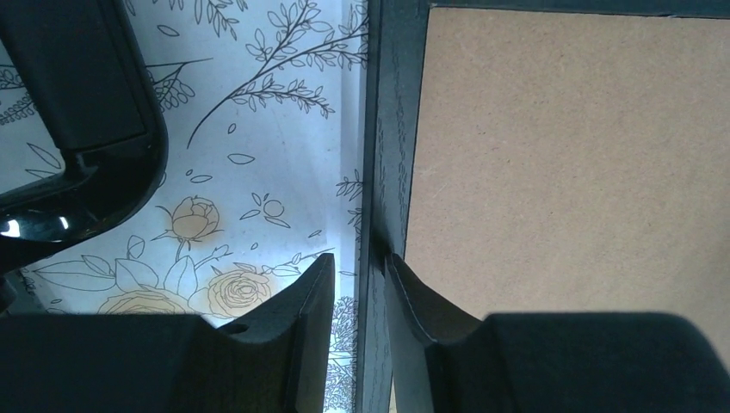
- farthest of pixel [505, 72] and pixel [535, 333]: Pixel [505, 72]
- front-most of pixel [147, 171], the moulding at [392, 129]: Pixel [147, 171]
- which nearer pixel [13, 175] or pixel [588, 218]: Pixel [13, 175]
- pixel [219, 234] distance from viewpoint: 14.5cm
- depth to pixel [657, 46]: 14.6cm
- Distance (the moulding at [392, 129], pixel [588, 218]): 11.1cm
